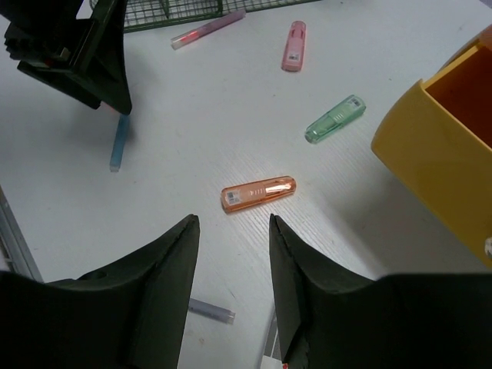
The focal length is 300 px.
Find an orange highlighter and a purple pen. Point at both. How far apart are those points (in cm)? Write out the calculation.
Orange highlighter: at (236, 197), depth ≈ 33.1 cm
Purple pen: at (207, 28), depth ≈ 43.0 cm
Offset across the image ≈ 24.4 cm
Depth offset = 43.0 - 33.1 = 9.9 cm
Straight-line distance = √(offset across the image² + depth offset²) = √(24.4² + 9.9²) = 26.3 cm
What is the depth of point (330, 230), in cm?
33.0
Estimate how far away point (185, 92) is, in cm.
40.0
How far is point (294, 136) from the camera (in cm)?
37.3
